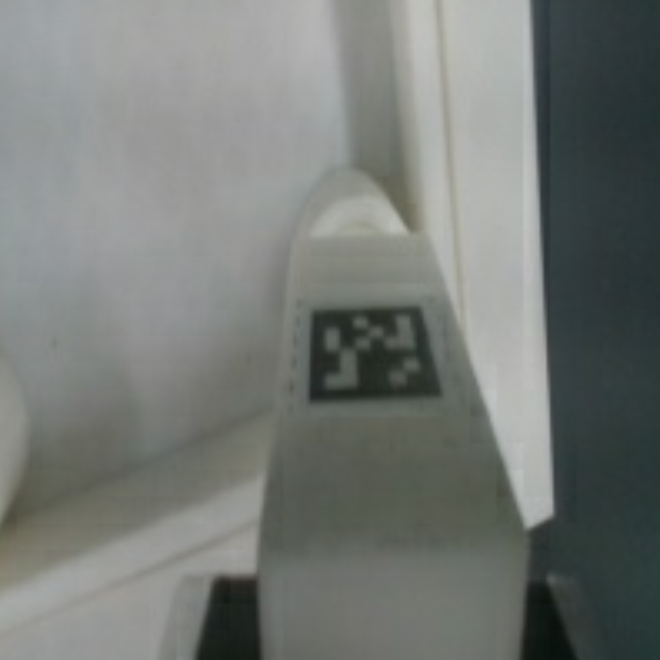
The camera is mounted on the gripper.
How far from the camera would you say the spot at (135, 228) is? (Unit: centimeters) about 14.9 centimeters
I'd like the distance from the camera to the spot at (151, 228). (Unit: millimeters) about 149 millimeters
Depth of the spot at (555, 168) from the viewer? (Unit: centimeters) about 15.6 centimeters
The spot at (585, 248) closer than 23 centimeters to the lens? yes
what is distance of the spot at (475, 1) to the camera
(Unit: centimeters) about 12.0 centimeters
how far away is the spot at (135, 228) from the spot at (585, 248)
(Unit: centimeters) about 13.3 centimeters
